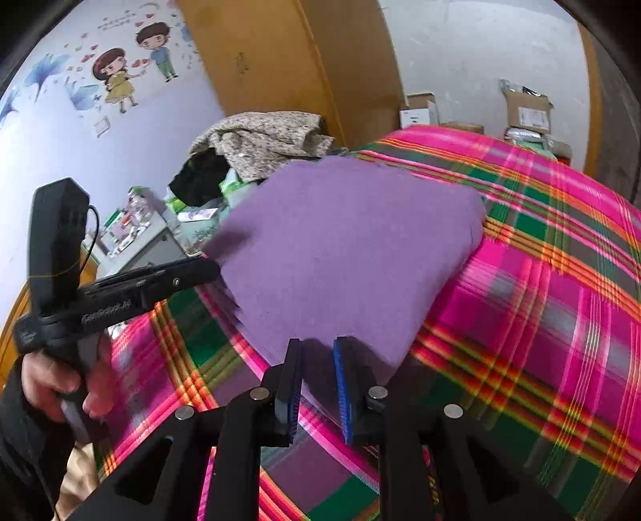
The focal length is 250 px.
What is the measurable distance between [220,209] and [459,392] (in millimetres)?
725

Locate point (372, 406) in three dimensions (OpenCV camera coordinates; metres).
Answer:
(0.018, 0.040, 0.071)

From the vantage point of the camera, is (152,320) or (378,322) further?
(152,320)

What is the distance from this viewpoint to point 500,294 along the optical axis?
140 millimetres

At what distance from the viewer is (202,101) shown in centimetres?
100.4

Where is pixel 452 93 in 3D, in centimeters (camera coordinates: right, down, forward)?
(62.3, -86.9, 75.0)

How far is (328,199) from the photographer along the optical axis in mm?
194

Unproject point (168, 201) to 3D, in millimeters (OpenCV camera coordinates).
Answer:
(-579, -313, 792)

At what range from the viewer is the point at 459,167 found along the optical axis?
259mm

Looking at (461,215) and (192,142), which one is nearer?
(461,215)

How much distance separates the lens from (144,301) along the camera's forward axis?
12.5 centimetres

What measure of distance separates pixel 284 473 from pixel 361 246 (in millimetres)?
148

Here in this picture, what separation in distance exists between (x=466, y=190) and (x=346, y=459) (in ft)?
0.661

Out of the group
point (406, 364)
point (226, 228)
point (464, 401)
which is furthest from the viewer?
point (226, 228)

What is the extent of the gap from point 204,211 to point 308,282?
2.172 feet

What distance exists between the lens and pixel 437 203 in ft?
0.510

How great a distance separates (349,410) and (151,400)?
0.634ft

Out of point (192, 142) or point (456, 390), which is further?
point (192, 142)

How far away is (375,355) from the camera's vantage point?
11.8 centimetres

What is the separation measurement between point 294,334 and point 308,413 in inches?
1.94

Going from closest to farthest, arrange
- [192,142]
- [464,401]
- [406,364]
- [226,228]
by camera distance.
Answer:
[464,401] → [406,364] → [226,228] → [192,142]

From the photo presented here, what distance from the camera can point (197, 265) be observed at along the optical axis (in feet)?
0.570

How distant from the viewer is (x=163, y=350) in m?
0.198
